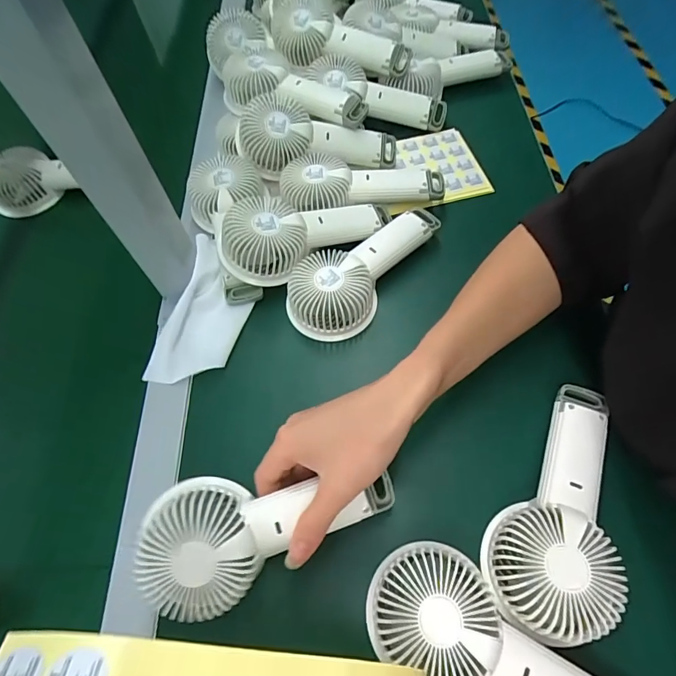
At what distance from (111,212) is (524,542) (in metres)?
0.402

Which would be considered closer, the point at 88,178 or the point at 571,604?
the point at 571,604

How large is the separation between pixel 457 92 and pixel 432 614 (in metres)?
0.581

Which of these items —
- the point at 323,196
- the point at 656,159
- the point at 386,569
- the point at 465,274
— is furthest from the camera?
the point at 465,274

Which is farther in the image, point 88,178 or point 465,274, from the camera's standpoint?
point 465,274

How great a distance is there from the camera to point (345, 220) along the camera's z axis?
44.2cm

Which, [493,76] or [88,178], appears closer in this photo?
[88,178]

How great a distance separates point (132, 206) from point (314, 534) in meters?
0.287

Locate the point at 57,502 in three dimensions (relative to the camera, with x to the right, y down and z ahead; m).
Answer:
(-0.388, 0.227, 0.585)

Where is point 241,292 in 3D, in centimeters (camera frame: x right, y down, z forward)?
(-9.7, -4.6, 42.5)

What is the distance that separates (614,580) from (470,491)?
0.426 feet

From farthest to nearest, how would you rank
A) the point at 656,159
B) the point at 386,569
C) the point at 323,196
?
the point at 323,196 → the point at 386,569 → the point at 656,159

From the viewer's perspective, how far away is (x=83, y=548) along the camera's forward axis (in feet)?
1.918

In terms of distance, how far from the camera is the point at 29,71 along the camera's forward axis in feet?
0.799

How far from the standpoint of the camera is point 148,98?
1.155 meters

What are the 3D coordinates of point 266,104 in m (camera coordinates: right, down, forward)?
(-0.080, -0.262, 0.474)

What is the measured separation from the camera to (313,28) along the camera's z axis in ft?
1.685

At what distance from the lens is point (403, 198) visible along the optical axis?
0.465 m

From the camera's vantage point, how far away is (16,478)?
1.859ft

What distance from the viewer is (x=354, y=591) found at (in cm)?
33.9

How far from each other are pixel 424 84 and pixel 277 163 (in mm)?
220

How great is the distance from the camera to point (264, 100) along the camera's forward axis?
472 millimetres

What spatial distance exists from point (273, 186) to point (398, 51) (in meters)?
0.223
